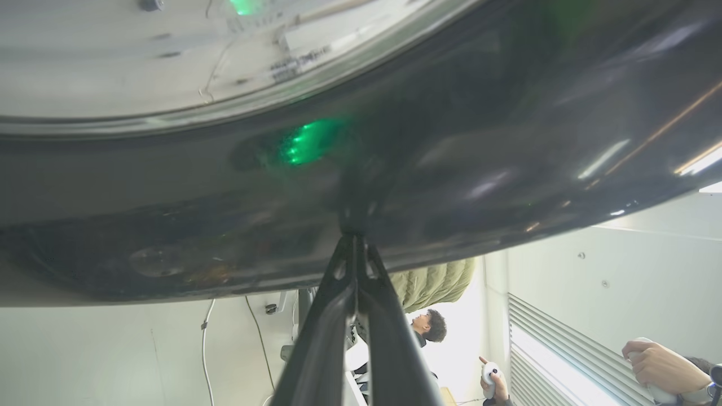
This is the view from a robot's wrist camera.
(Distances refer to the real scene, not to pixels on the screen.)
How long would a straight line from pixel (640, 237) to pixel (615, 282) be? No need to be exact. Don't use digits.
one foot

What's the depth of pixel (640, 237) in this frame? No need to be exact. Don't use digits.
five feet

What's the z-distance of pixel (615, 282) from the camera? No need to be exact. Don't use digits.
six feet

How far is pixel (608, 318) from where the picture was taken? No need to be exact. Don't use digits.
six feet

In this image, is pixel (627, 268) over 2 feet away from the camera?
yes

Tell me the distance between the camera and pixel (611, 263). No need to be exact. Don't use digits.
six feet

